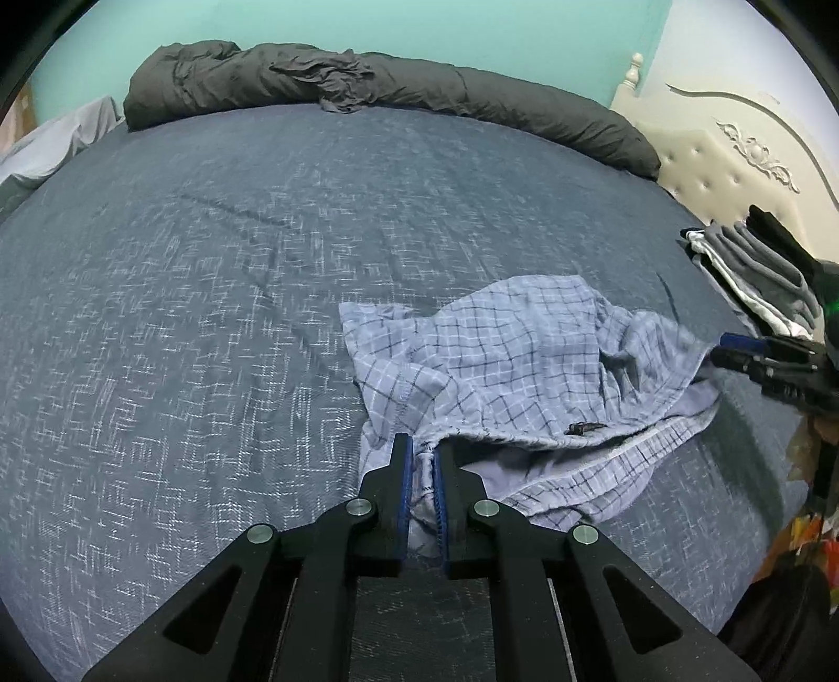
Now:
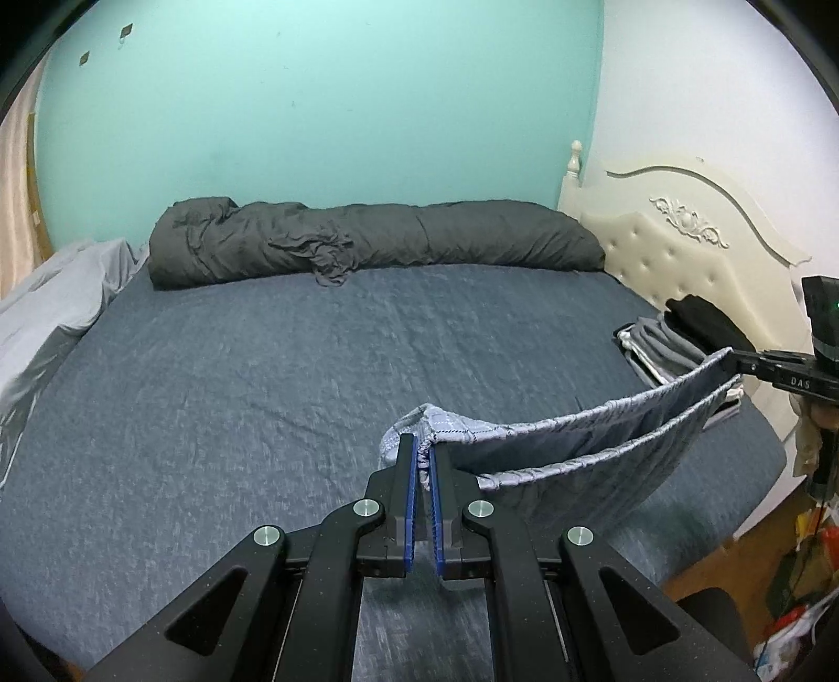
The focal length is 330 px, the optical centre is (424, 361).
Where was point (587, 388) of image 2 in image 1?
[664, 272]
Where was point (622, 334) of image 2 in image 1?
[692, 235]
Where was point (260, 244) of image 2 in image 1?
[259, 68]
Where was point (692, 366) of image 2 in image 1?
[784, 282]
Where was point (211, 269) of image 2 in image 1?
[194, 98]
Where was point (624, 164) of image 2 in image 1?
[690, 83]
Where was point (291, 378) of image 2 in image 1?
[254, 172]
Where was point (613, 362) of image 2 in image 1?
[681, 261]
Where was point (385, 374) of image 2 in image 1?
[397, 178]
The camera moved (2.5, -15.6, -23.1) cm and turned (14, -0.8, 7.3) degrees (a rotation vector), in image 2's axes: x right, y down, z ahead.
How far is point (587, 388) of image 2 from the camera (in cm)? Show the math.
Same point in image 1: (664, 272)
Lens distortion: too large to triangulate
Depth: about 69.3 cm
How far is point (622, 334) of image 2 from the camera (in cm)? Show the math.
Same point in image 1: (692, 235)
Lens distortion: too large to triangulate
Depth: about 80.6 cm
